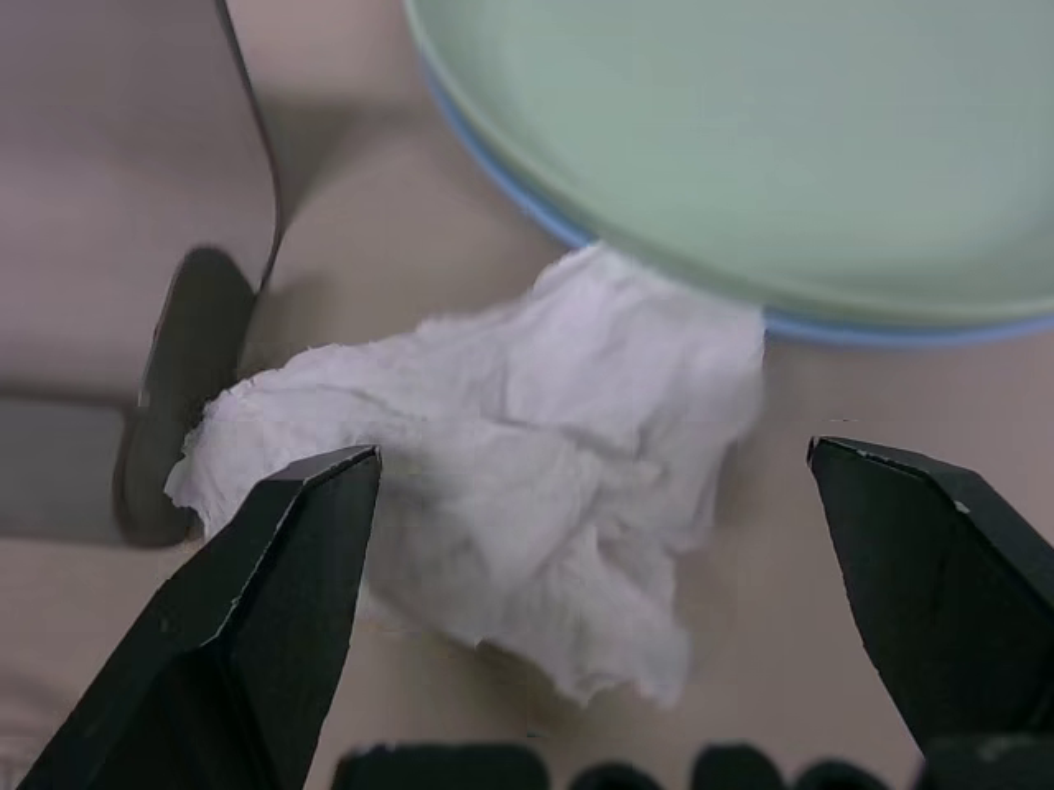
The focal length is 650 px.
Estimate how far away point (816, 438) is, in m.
0.098
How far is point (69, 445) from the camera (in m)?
0.100
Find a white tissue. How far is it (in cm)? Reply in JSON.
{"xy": [494, 476], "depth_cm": 9.7}
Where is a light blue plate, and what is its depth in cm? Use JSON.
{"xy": [857, 333], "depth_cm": 11.5}
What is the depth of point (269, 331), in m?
0.129
